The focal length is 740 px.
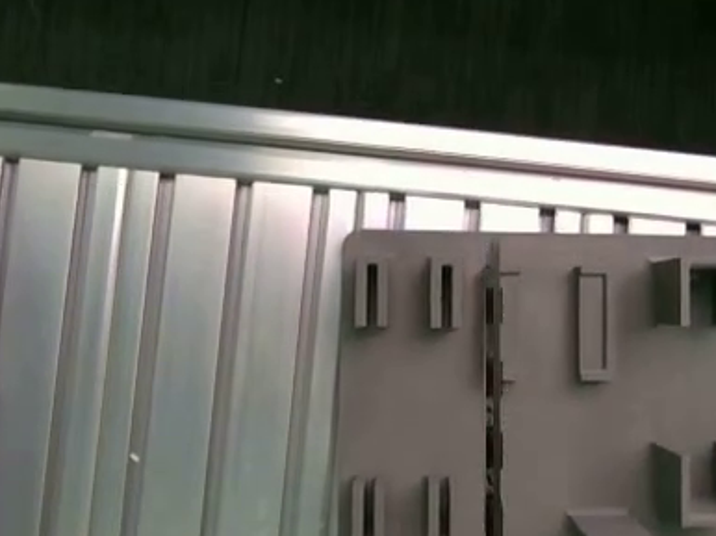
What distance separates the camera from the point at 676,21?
1205 mm

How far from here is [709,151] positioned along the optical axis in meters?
1.19

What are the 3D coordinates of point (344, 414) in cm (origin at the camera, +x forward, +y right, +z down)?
(37.2, -0.6, 7.4)

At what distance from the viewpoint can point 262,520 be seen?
14.86 inches

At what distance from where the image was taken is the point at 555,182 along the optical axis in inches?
14.89

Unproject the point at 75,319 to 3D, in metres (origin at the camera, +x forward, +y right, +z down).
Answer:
(0.388, -0.141, 0.026)

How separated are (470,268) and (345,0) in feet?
3.19

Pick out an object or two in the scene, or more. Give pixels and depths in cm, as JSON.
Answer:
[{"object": "grey moulded tray", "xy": [414, 421], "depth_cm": 37.0}]

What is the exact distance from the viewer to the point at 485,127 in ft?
3.96

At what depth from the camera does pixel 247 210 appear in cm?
38.9

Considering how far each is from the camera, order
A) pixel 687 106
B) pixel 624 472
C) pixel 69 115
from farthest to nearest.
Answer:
pixel 687 106, pixel 69 115, pixel 624 472

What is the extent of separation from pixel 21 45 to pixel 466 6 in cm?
73.0

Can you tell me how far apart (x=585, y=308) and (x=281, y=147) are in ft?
0.58

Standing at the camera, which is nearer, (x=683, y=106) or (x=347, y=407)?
(x=347, y=407)

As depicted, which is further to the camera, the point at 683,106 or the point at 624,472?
the point at 683,106

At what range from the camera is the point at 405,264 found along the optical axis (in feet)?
1.23

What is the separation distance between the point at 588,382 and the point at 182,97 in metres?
1.02

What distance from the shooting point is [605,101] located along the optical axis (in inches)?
47.28
